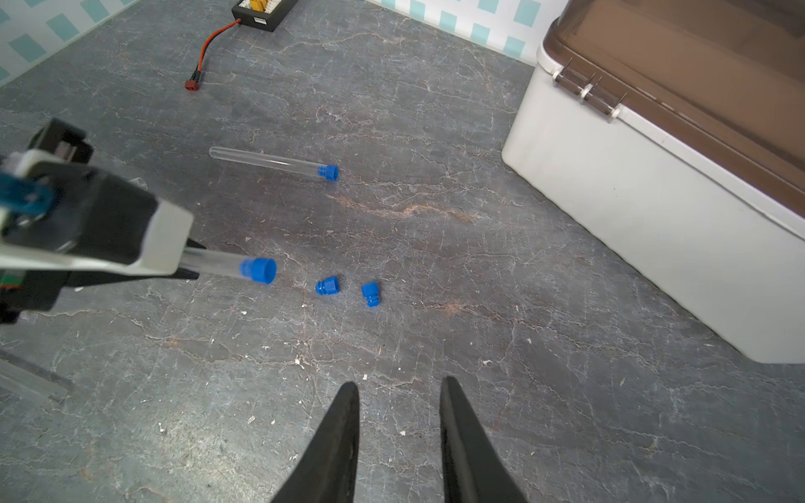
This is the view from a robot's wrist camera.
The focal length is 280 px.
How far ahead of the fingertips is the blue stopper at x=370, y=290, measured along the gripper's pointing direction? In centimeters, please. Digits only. 16.6
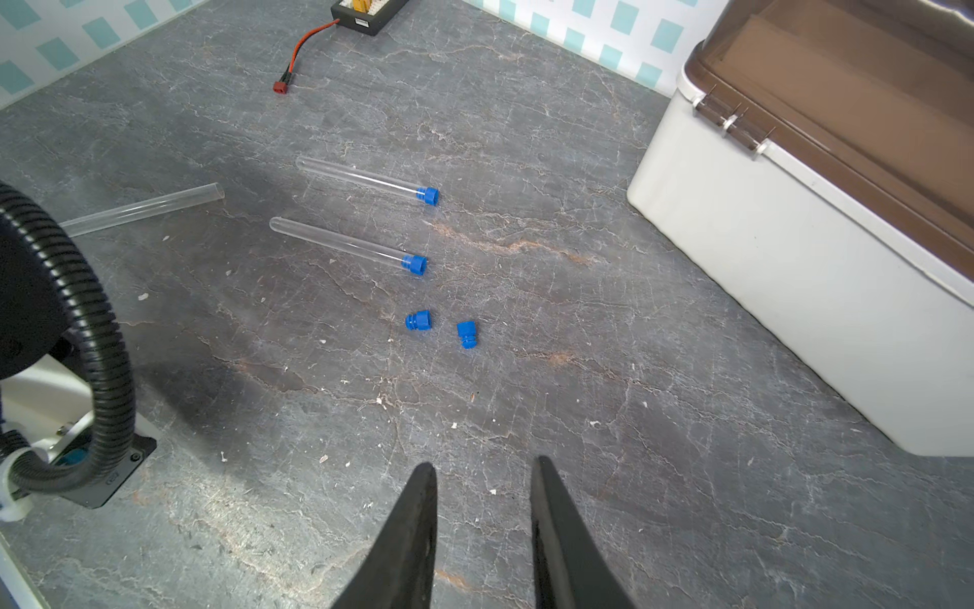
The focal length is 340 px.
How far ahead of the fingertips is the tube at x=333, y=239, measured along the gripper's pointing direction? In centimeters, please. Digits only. 26.5
